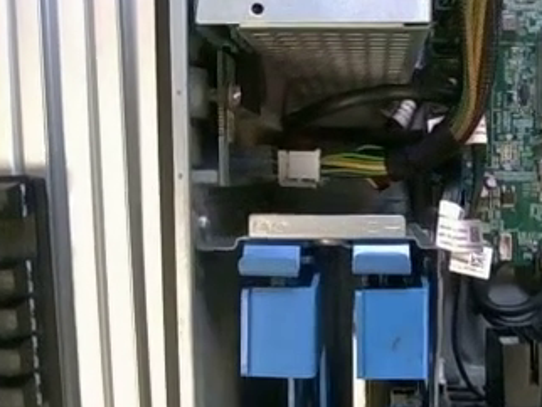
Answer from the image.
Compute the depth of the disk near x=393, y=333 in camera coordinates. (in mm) Around 186 mm.
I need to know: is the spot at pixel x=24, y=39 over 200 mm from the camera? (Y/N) Y.
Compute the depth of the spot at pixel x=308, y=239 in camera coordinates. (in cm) Estimated at 19.1 cm.
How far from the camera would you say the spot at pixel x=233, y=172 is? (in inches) Close to 8.2 in.
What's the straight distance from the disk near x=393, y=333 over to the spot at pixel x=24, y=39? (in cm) 27.4 cm
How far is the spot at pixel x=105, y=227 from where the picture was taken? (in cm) Roughly 36.8 cm.
